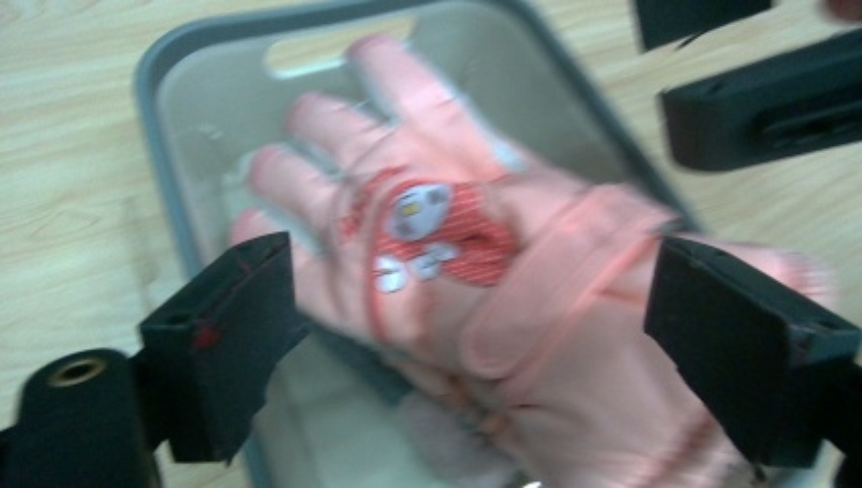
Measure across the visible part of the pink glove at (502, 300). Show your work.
Physical size ≈ 9.5 cm
Edges: (434, 394), (587, 183)
Apparent size = √((587 − 434)² + (394 − 183)²) = 261 px
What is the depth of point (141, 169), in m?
0.258
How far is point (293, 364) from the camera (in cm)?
21.5
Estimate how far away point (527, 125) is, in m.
0.261
